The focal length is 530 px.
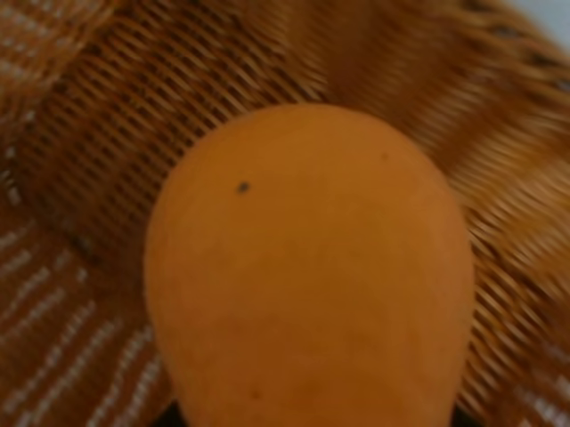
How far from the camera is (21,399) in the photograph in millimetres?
84

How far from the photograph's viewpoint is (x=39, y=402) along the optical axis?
3.40 inches

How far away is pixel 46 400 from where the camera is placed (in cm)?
8.8
